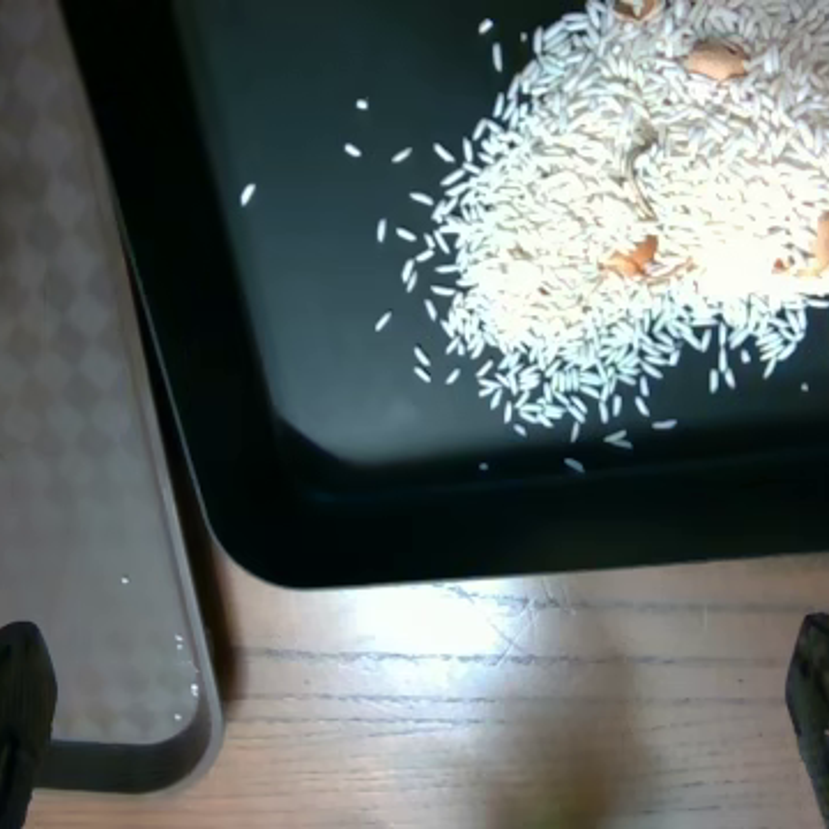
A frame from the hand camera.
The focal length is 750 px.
### Tool tip moves 63 mm along its heading. Still short of the black tray at pixel (337, 450) afterwards?
Yes.

### Which way is the black tray at pixel (337, 450) from the fingertips, left or right, and how far? A rough figure will do.
23 mm left.

